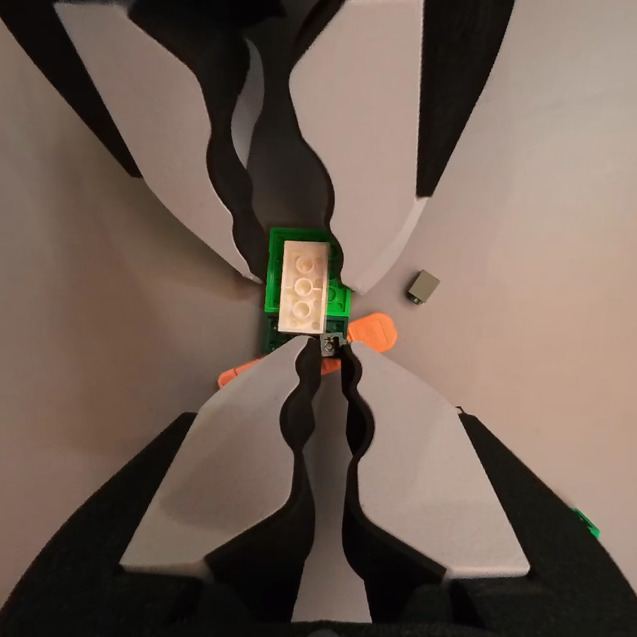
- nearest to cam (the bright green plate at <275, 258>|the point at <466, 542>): The point at <466, 542>
